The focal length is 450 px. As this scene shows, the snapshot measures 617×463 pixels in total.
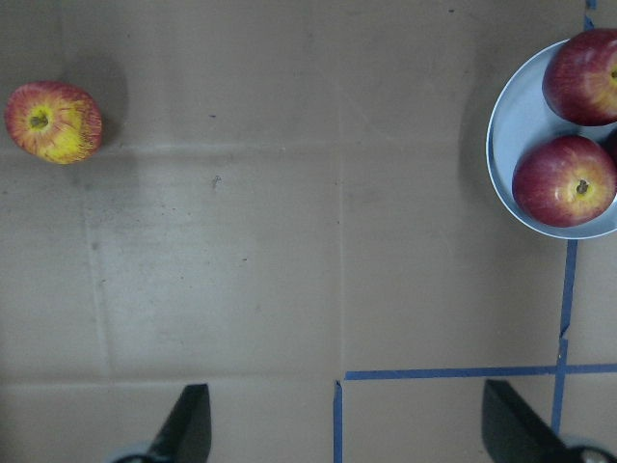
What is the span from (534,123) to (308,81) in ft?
0.705

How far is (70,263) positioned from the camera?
44.5 cm

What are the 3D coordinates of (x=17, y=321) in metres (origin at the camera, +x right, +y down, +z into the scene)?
(-0.305, 0.096, 0.456)

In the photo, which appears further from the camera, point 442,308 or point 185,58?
point 442,308

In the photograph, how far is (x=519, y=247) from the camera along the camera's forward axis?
1.461 ft

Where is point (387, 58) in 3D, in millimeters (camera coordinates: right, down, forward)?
(67, -157, 410)

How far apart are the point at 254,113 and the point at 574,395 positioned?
1.465ft

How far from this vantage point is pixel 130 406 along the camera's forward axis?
0.475 meters

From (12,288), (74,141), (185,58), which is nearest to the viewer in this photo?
(74,141)

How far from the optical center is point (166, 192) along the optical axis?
1.418ft

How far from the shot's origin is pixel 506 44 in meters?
0.409

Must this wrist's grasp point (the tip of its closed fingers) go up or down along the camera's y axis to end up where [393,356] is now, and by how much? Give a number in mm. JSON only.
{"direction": "down", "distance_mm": 74}

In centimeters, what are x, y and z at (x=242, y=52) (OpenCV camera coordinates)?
(-6.6, -16.1, 40.8)

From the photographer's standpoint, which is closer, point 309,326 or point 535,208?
point 535,208

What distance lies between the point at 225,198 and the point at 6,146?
0.702ft

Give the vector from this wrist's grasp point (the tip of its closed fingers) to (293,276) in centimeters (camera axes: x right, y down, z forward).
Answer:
(-3.2, -1.2, 29.0)

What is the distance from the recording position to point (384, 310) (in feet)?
1.498

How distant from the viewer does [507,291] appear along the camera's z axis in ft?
1.490

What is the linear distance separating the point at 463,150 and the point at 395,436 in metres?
0.311

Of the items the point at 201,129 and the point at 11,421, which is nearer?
the point at 201,129

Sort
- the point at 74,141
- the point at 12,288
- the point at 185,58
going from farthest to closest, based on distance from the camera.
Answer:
1. the point at 12,288
2. the point at 185,58
3. the point at 74,141

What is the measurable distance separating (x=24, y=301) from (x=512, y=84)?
51.9 centimetres

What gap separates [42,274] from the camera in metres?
0.446

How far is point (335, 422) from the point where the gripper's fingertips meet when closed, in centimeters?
35.4

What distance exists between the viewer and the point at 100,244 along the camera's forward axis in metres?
0.441

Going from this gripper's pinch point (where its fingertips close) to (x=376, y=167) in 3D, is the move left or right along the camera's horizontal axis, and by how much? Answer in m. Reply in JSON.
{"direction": "right", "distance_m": 0.049}

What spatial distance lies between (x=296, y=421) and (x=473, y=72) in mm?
395
